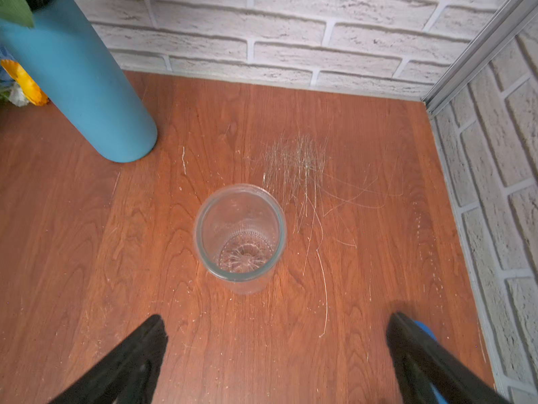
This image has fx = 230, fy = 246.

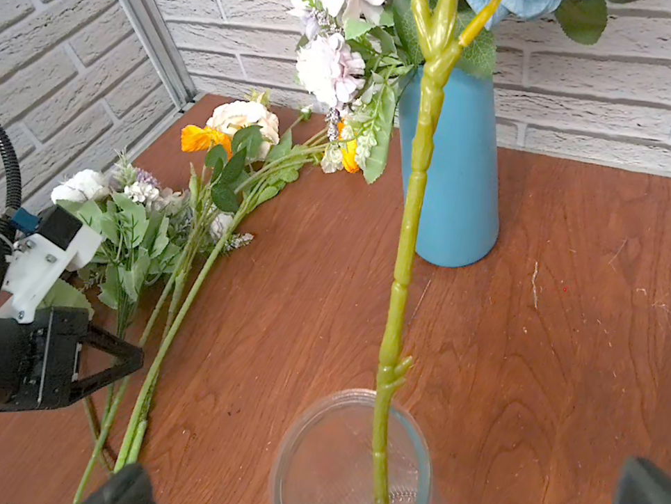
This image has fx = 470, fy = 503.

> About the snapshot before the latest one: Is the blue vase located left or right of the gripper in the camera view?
left
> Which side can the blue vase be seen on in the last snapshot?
right
